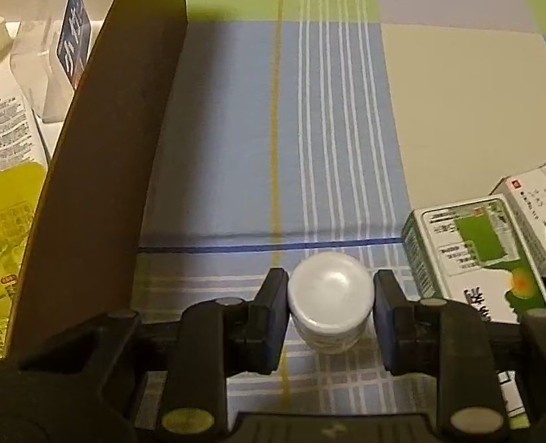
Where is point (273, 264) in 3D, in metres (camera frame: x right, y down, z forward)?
(0.000, 0.022, 0.255)

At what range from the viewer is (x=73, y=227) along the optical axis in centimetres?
15.8

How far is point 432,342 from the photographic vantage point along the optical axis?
97 millimetres

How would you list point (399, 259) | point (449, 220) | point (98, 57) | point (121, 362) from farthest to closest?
point (399, 259), point (449, 220), point (98, 57), point (121, 362)

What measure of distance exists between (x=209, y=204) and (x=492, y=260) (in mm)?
150

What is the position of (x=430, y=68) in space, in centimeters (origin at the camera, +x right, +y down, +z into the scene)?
(10.9, -10.6, 32.1)

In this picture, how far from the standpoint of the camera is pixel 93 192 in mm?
177

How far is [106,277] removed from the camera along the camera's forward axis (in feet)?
0.656

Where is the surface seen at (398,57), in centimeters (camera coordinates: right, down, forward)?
(8.7, -11.5, 32.5)

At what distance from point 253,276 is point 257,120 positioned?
10.0 centimetres

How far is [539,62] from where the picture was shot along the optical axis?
1.085ft

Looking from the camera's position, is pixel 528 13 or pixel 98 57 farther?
pixel 528 13

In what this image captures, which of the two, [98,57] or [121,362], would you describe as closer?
[121,362]

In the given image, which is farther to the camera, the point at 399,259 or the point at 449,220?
the point at 399,259

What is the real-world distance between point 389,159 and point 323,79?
0.234 feet

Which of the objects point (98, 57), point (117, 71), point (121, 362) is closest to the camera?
point (121, 362)

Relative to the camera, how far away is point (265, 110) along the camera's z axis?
0.299 m

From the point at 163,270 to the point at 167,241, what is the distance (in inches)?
0.63

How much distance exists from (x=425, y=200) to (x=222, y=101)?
0.138m

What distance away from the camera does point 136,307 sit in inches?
9.53

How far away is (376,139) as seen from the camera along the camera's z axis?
292 mm

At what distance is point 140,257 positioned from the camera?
254 mm

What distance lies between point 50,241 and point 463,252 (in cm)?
18.2
